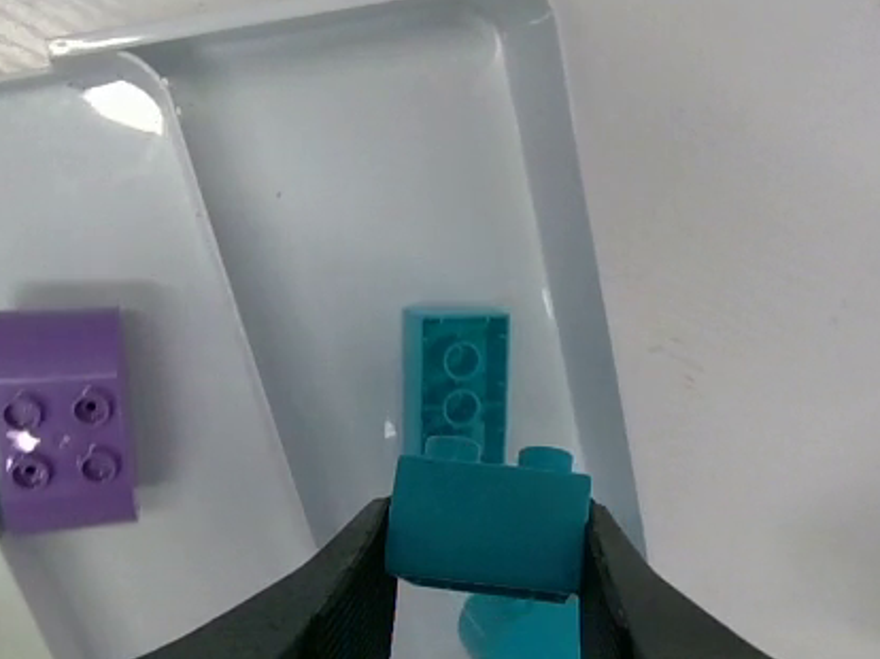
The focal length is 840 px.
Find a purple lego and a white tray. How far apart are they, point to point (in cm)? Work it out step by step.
Purple lego: pixel (60, 419), depth ≈ 21.5 cm
White tray: pixel (557, 222), depth ≈ 28.4 cm
Offset across the image ≈ 14.9 cm
Depth offset = 28.4 - 21.5 = 6.9 cm
Distance = √(offset across the image² + depth offset²) = √(14.9² + 6.9²) = 16.4 cm
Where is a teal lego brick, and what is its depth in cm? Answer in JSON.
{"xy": [487, 515], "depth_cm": 13.0}
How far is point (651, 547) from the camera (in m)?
0.353
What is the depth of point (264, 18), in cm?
21.2
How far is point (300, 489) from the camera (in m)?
0.286
